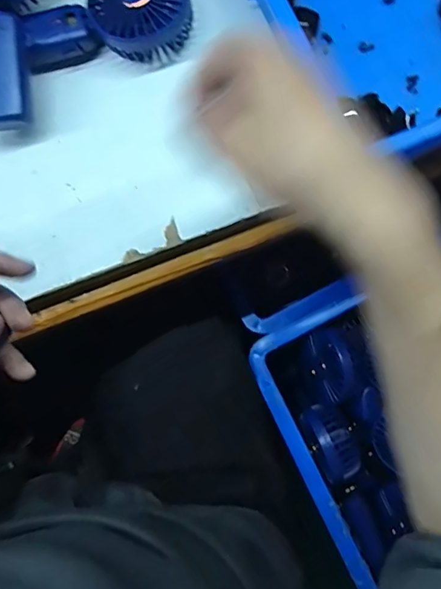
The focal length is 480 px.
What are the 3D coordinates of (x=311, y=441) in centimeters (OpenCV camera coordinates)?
(11.3, 16.9, 58.8)

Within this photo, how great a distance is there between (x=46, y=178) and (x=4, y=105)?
6.5cm

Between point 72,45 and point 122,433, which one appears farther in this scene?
point 122,433

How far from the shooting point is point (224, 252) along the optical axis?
16.76 inches

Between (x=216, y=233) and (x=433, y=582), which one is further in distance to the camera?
(x=216, y=233)

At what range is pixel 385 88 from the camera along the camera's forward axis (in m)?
0.408

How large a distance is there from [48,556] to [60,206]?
0.257 metres

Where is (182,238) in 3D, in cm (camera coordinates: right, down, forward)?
(-2.9, -4.9, 40.6)

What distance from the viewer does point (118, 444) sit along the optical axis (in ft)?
1.667

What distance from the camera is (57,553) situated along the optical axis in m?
0.375

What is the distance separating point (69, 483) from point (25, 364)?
19.6cm

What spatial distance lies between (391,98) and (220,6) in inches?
7.04

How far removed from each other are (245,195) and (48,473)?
33.2cm

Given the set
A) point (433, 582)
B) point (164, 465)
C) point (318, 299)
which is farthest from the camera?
point (318, 299)

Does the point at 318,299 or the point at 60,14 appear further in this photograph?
the point at 318,299

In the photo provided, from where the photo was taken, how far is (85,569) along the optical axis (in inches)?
13.55

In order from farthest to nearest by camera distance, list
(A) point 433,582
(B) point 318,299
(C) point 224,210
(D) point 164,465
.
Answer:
(B) point 318,299 > (D) point 164,465 > (C) point 224,210 > (A) point 433,582

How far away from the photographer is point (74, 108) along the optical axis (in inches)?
17.31

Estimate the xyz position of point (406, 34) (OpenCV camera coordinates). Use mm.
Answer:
(176, -248, 413)

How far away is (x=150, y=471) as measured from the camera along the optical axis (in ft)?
1.601

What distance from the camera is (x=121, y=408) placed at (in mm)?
530

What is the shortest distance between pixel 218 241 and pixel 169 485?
23.0cm

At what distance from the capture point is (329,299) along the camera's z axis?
0.574 m
